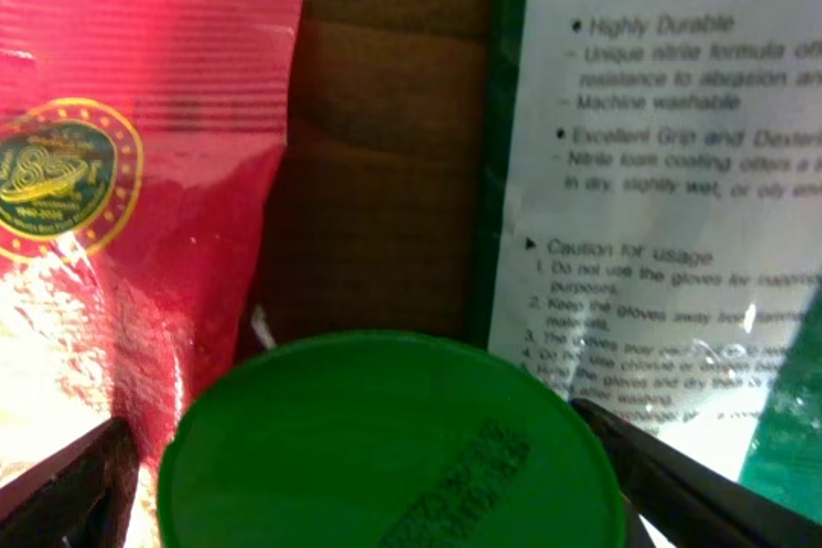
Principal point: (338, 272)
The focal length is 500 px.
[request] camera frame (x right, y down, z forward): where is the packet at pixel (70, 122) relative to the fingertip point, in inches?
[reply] (-1.7, -2.3, -0.7)
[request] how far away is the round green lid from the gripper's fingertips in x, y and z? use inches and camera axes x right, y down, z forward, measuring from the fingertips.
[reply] (0.2, -0.4, -1.0)
